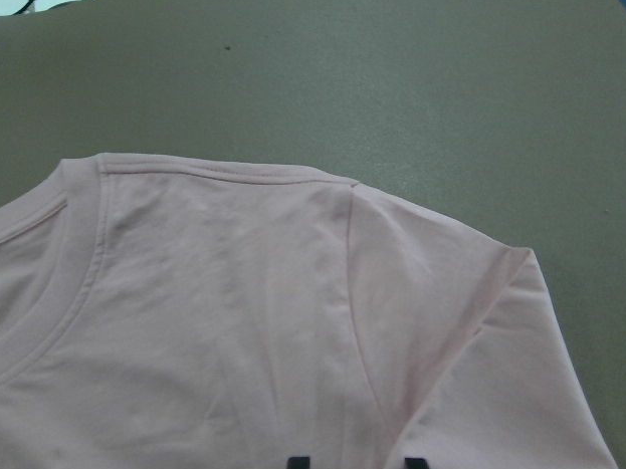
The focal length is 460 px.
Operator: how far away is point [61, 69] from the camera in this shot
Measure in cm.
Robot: 27.5 cm
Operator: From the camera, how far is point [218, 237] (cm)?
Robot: 21.9 cm
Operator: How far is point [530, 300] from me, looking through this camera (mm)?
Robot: 182 mm
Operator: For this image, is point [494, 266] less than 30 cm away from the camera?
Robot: yes
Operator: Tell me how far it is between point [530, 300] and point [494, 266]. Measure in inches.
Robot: 0.8 in
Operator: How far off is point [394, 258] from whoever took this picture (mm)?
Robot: 205 mm
